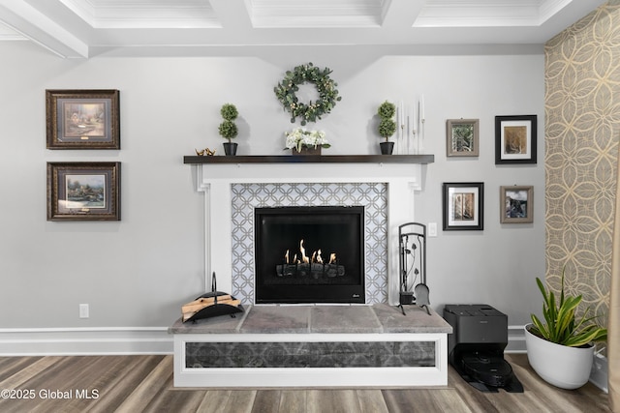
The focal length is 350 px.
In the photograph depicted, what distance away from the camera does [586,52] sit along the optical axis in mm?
2506

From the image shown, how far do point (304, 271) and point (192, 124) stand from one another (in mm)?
1553

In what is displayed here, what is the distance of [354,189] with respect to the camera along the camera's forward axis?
2.97 meters

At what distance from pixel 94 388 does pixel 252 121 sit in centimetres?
225

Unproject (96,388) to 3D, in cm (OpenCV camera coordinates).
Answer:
(-145, 124, 240)

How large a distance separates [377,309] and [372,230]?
0.64 m

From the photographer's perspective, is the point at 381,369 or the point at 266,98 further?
the point at 266,98

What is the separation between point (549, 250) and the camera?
2.89 m

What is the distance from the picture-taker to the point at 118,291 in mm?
2951

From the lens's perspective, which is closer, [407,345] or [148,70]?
[407,345]

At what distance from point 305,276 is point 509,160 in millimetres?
1949

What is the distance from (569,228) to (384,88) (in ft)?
5.89

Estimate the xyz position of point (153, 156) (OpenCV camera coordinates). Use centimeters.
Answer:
(-130, -42, 294)

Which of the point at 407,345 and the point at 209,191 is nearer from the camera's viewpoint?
the point at 407,345

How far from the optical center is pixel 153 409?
2.15m

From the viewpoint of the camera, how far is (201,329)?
94.0 inches

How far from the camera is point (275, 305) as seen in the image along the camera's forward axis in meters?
2.94

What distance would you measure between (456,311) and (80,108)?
3.42 m

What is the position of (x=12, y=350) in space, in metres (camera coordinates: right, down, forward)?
(-2.45, 1.19, 2.90)

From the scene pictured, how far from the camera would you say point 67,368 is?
8.84 feet

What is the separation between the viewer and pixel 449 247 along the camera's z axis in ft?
9.68
